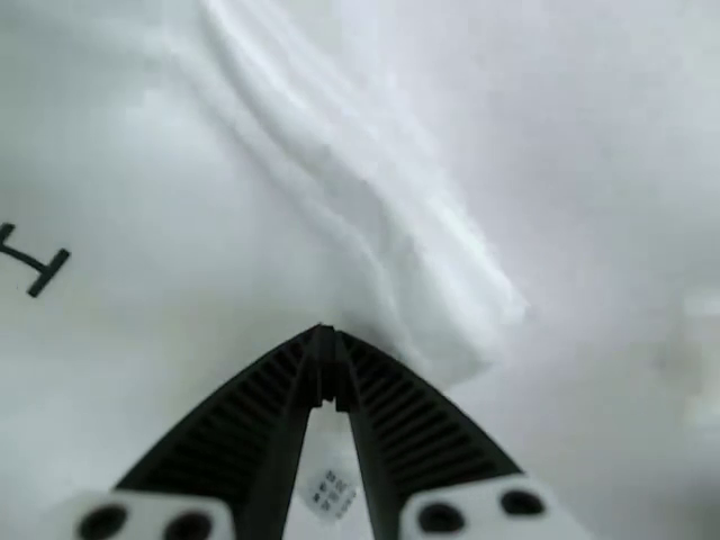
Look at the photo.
Depth comparison of the spot at [35, 176] and the spot at [52, 378]: the farther is the spot at [52, 378].
Depth comparison of the white shirt at [371, 224] and the spot at [540, 493]: the farther is the white shirt at [371, 224].
Depth comparison of the spot at [584, 344] and the spot at [692, 59]: the farther is the spot at [584, 344].
The distance between the lens and the spot at [613, 173] is 5 inches.
Relative to the camera, the spot at [482, 320] sits at a depth of 6 inches.
The vector from the white shirt at [371, 224] to the spot at [584, 344] has a length of 3 inches.
